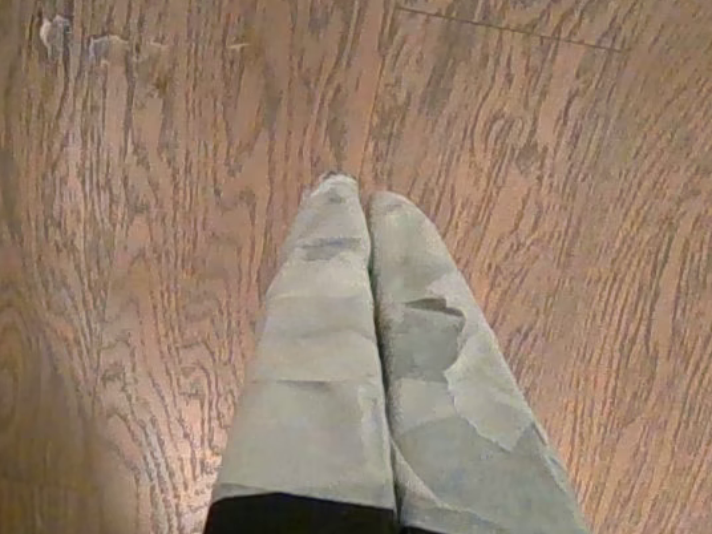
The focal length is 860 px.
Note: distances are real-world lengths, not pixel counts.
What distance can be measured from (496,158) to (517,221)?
4.1 centimetres

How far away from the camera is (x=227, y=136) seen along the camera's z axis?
48.8cm

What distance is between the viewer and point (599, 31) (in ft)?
1.612

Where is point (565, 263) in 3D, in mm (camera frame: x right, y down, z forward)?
(126, -2, 532)

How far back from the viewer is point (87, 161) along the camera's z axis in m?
0.484

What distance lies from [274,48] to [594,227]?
218 millimetres

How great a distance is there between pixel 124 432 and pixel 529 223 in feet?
0.926

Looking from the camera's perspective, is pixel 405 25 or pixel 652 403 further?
pixel 652 403

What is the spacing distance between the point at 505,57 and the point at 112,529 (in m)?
0.386

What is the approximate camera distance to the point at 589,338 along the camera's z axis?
21.62 inches

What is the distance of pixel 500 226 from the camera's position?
0.520 m

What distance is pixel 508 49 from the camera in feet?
1.604

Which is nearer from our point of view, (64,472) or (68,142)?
(68,142)

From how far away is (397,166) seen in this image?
0.502 meters

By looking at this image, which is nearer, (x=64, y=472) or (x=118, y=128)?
(x=118, y=128)

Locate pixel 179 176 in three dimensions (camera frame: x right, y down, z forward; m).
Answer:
(-0.102, -0.053, 0.492)

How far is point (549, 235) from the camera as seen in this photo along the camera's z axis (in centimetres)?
52.6

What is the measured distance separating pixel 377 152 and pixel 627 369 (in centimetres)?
21.4

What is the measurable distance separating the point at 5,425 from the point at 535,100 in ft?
1.244

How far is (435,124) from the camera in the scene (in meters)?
0.498

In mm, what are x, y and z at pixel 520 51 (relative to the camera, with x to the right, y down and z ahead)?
(91, -121, 490)
